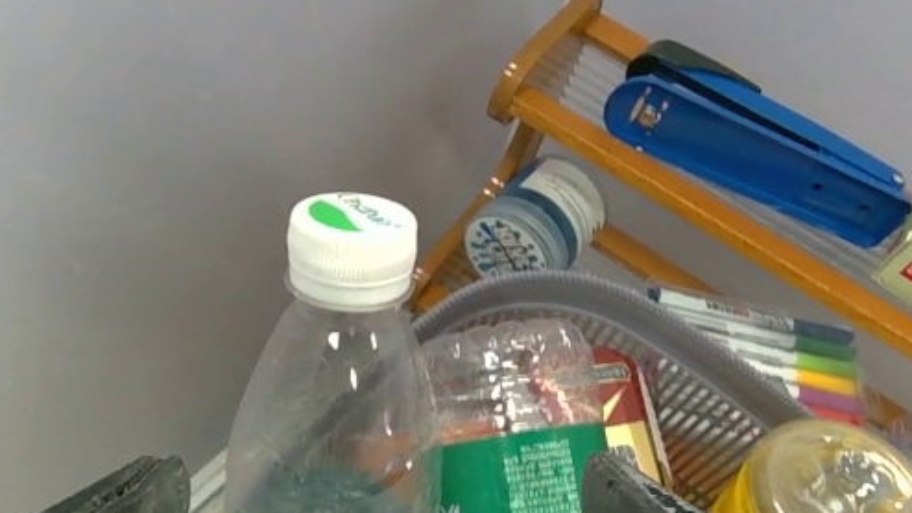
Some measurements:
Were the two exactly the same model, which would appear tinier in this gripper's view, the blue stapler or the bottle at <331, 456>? the blue stapler
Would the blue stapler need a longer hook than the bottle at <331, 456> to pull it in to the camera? yes
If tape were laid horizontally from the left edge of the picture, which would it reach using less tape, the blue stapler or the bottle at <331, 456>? the bottle
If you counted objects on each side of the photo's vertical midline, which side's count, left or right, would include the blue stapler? right
